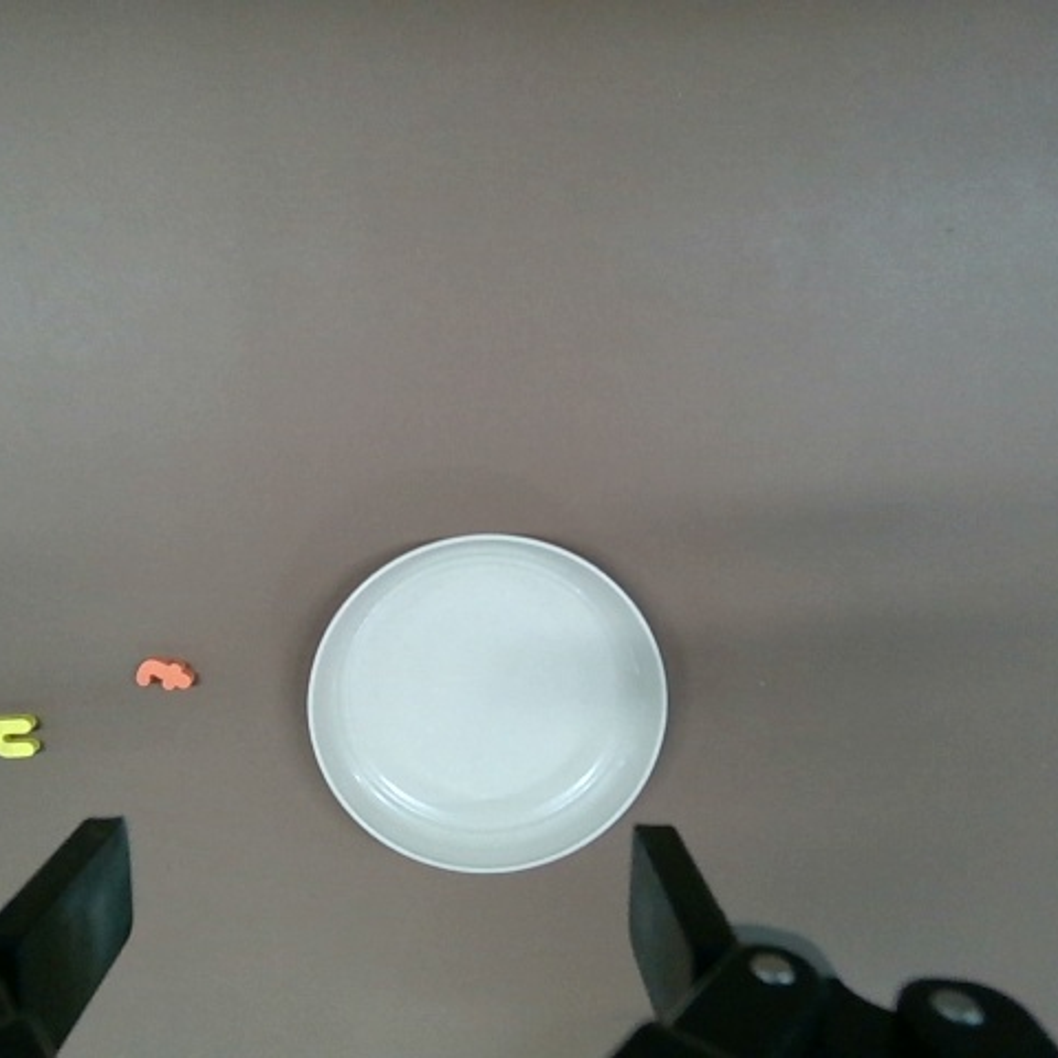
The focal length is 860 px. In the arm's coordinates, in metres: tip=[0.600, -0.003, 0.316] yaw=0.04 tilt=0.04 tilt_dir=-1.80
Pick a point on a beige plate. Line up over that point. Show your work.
Beige plate: at (488, 702)
Where the gripper would land: (424, 556)
Offset right in the picture ≈ 0.036 m
Offset up in the picture ≈ -0.087 m
Picture right, in the arm's axes = (cos(yaw), sin(yaw)) = (cos(0.04), sin(0.04)) = (0.999, 0.040)
Picture up, in the arm's axes = (-sin(yaw), cos(yaw)) = (-0.040, 0.999)
Move = offset right · picture right + offset up · picture up = 0.036 · (0.999, 0.040) + (-0.087) · (-0.040, 0.999) = (0.039, -0.085) m
Goal = tip + move = (0.600, -0.003) + (0.039, -0.085) = (0.639, -0.088) m
Length of the move = √(0.039² + (-0.085)²) = 0.094 m
Lined up before moving (within 0.02 m)? 0.094 ≥ 0.02, so no
